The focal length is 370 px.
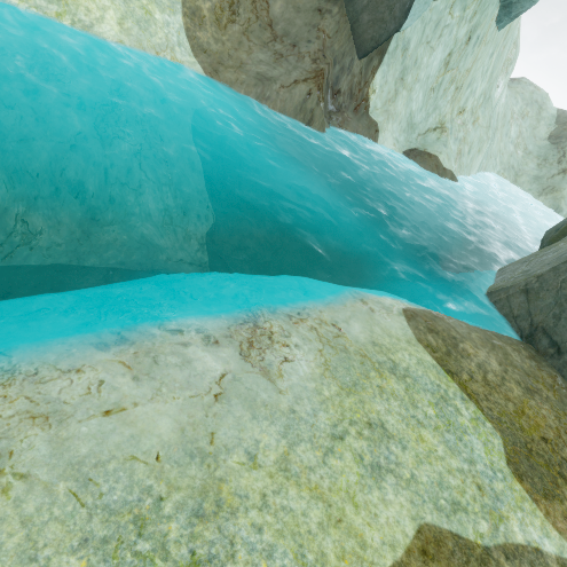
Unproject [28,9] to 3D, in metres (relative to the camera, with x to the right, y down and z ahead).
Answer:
(-8.35, -8.89, 11.87)

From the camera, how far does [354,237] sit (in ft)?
66.7

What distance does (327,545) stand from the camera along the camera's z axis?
4178mm

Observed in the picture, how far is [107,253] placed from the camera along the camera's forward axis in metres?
12.6

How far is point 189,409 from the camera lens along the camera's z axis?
4.57 metres

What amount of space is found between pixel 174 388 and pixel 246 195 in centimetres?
1387

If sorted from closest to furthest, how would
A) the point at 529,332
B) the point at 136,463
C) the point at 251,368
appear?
1. the point at 136,463
2. the point at 251,368
3. the point at 529,332

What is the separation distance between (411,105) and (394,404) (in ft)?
71.1

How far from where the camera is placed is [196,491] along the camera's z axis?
3886mm

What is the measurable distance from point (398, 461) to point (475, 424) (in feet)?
8.21

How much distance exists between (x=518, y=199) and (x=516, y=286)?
2962 centimetres

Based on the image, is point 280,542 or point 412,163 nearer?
point 280,542

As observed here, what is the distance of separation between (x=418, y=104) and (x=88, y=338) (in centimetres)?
2418

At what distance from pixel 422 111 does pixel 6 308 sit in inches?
973

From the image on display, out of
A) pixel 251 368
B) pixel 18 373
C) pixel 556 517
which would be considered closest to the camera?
pixel 18 373

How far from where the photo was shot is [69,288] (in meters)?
11.2

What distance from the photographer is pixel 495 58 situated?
25971 millimetres

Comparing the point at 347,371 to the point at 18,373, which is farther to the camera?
the point at 347,371

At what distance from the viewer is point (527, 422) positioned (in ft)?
26.6

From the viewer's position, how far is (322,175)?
19.0 m

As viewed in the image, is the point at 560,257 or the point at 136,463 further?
the point at 560,257

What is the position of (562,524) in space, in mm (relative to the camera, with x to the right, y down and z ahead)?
(4744, 4122, 6386)

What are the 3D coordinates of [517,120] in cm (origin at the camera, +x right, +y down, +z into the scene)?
(2258, -1570, 3816)
